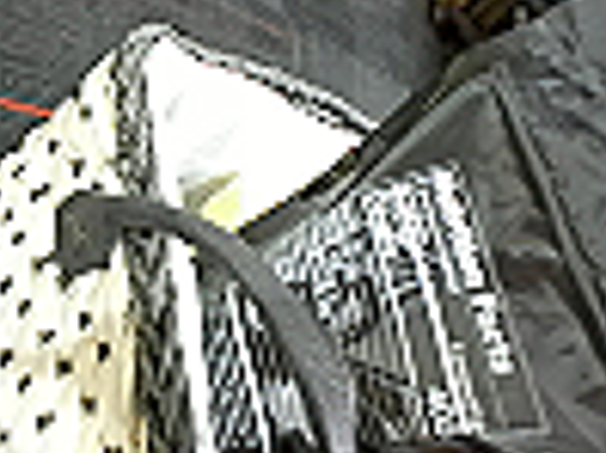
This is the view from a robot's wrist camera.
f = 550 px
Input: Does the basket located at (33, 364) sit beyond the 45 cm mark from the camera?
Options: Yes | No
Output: No
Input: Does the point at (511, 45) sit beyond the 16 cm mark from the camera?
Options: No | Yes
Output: Yes
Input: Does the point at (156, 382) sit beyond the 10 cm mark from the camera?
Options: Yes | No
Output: Yes
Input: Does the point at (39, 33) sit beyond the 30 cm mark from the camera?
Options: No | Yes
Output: Yes
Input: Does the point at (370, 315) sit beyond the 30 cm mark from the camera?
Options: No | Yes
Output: No
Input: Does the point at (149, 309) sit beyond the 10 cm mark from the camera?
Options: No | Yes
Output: Yes
